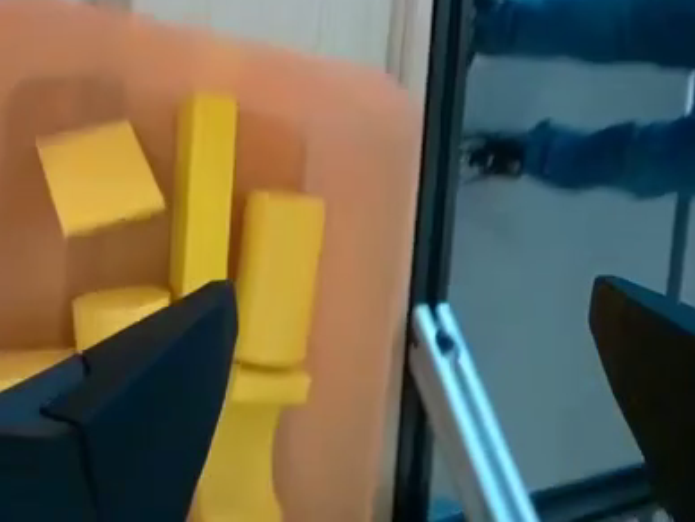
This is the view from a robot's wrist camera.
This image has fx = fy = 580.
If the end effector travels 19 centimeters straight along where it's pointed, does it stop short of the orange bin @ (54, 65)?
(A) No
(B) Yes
A
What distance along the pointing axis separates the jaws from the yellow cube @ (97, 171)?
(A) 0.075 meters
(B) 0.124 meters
A
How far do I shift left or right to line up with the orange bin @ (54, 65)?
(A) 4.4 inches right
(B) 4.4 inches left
B
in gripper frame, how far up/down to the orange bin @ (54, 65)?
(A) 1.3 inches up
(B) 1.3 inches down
A
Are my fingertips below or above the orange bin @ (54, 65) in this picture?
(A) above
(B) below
B
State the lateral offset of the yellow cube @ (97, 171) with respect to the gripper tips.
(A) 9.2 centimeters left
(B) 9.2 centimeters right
A
